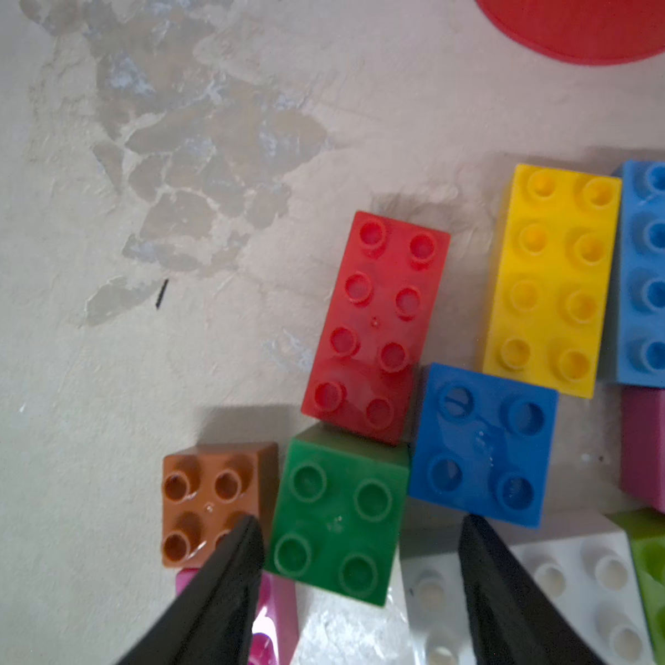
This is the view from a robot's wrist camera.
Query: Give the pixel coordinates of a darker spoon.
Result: No darker spoon in view, so I can't say.
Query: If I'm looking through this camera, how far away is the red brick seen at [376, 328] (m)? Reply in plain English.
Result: From where the picture was taken, the red brick seen at [376, 328] is about 0.118 metres away.
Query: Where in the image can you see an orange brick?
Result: [209, 500]
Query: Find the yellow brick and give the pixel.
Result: [551, 279]
